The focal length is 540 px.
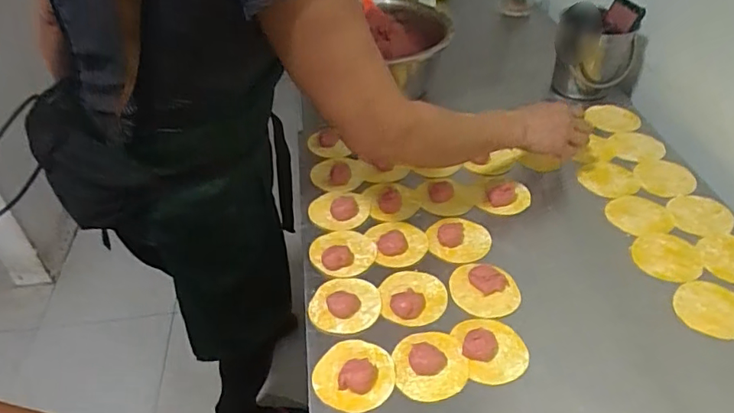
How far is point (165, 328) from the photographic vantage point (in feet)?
5.390

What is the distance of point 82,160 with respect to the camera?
2.282 ft

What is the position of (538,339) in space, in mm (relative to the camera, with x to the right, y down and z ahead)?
(195, 151, 610)

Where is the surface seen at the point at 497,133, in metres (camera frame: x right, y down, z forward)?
(0.163, -0.091, 0.672)

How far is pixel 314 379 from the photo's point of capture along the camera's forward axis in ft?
1.854

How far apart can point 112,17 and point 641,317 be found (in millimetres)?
688

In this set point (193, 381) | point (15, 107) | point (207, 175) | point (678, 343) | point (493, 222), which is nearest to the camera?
point (678, 343)

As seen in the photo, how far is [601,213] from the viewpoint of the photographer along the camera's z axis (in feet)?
2.450

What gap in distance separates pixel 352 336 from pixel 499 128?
31.0 cm

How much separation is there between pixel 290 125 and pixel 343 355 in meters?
0.405

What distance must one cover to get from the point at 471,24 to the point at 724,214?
60.9cm

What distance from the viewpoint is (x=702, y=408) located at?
536 millimetres

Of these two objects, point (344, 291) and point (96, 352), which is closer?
point (344, 291)

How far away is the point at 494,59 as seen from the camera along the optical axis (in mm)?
1215

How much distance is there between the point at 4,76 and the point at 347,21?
3.894 ft

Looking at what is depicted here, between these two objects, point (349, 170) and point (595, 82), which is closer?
point (349, 170)

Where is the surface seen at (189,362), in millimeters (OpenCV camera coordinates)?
(-557, 490, 1686)

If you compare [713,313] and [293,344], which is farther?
[293,344]

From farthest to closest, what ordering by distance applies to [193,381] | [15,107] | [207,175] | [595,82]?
[193,381] → [15,107] → [595,82] → [207,175]

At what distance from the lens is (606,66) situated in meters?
0.897

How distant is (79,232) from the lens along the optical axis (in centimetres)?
161.4

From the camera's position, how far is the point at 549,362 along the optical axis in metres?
0.588

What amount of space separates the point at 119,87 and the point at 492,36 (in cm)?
80.8
